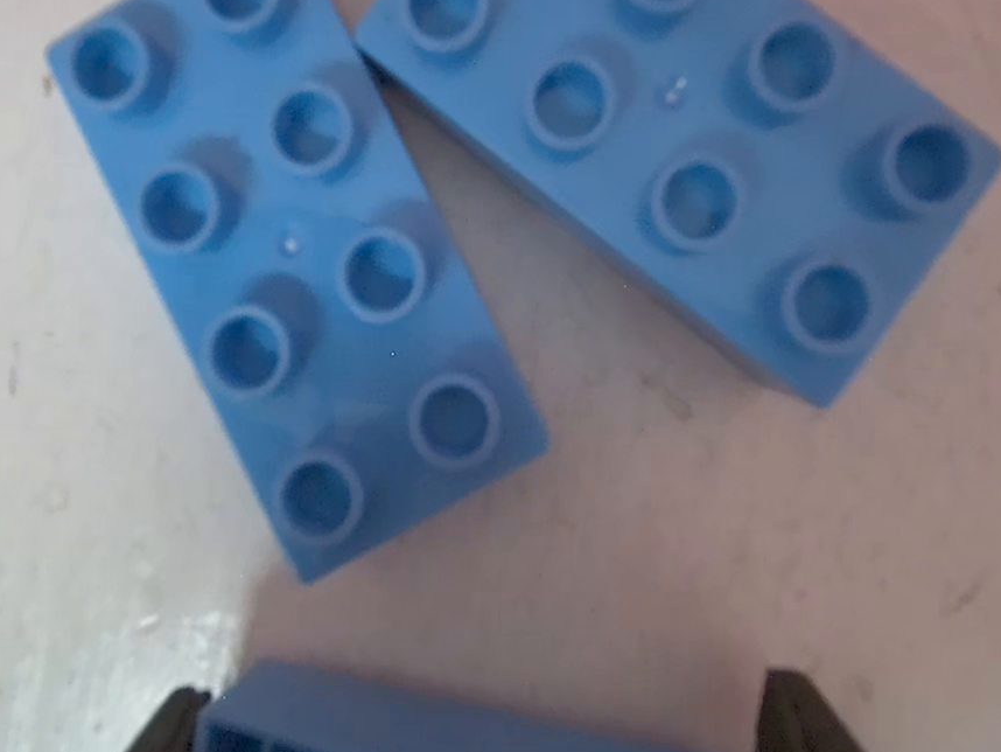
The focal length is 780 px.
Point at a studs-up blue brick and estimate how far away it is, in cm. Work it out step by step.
Position in the image: (357, 374)
Endpoints: (167, 306), (421, 180)
Span in the image = sqrt((421 - 167)^2 + (306 - 180)^2) = 284 px
True span: about 3.1 cm
Distance = focal length * true span / span in the image = 780 * 3.1 / 284 = 8.5 cm
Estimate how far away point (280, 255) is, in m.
0.086
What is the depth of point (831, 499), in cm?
10.1
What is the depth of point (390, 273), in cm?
8.6
